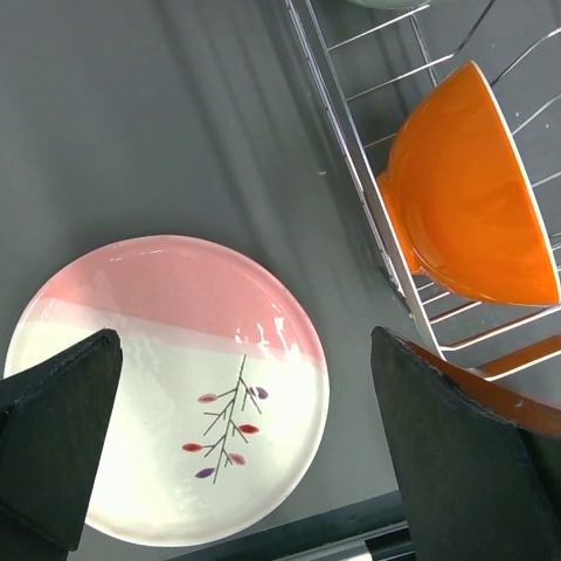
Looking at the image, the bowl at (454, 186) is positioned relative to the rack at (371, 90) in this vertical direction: down.
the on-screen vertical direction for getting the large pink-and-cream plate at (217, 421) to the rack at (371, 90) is up
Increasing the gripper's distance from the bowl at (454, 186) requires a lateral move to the left.
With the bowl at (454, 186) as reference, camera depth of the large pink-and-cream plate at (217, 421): farther.
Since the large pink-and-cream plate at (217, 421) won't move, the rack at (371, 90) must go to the left in the image to meet it.
